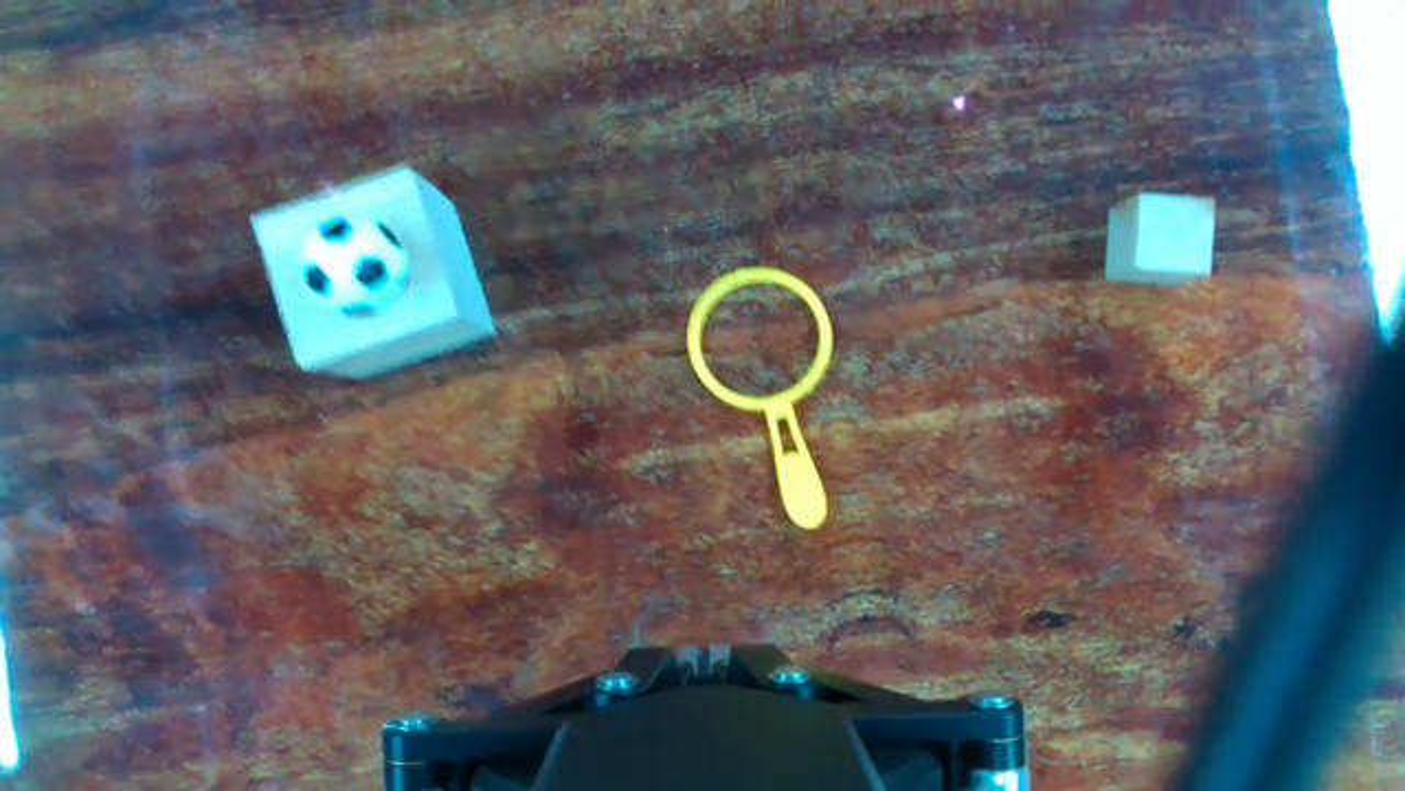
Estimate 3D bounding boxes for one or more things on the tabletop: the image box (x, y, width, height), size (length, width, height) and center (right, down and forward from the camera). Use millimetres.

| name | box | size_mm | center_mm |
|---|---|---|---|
| small white cube | [1106, 193, 108, 93] | [32, 31, 30] | [183, -62, 403] |

